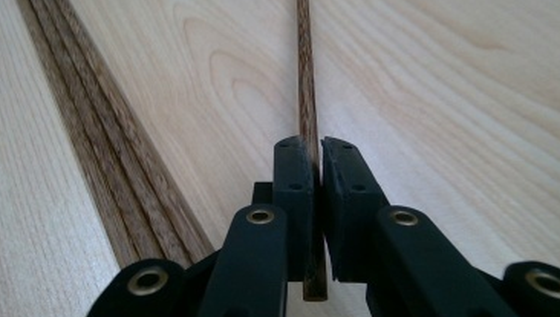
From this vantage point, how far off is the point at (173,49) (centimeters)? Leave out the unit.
16.4
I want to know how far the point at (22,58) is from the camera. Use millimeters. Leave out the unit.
160
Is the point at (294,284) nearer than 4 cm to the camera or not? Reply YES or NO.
NO
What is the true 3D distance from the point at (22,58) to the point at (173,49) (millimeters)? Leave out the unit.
72
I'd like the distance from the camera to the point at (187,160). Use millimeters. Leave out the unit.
134
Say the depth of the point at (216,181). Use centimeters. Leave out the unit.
13.0
